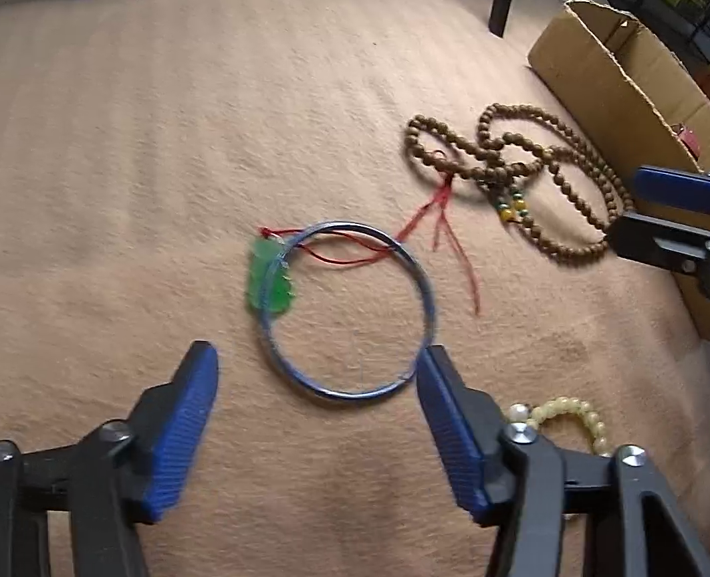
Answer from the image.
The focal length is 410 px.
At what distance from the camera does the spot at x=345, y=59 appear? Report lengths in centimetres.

Around 21.1cm

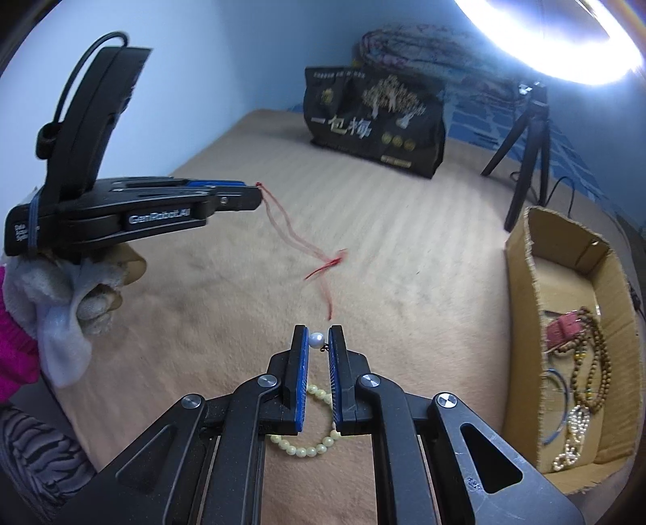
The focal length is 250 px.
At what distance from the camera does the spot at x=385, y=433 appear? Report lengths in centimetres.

Around 5.4cm

